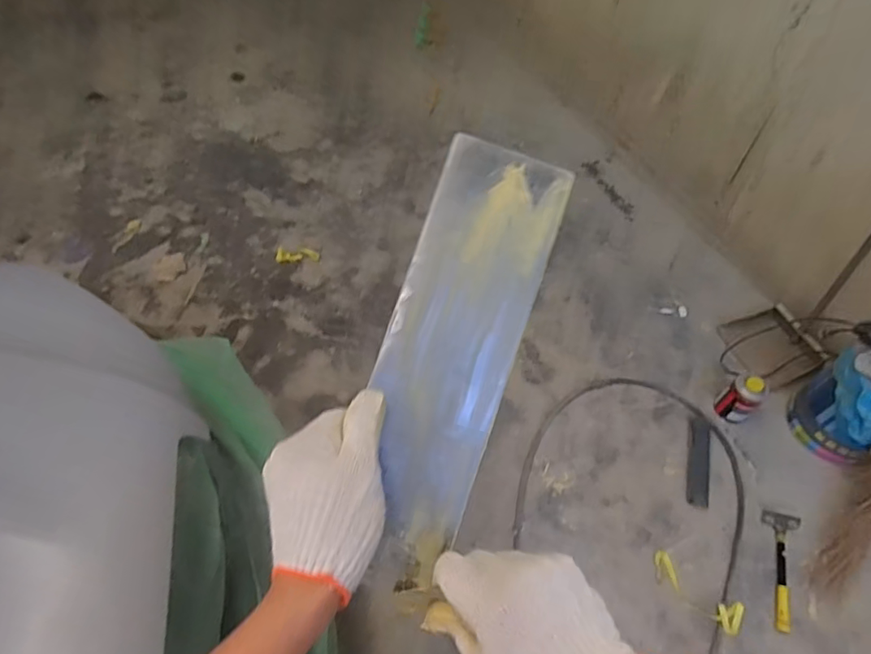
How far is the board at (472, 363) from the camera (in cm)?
38.9
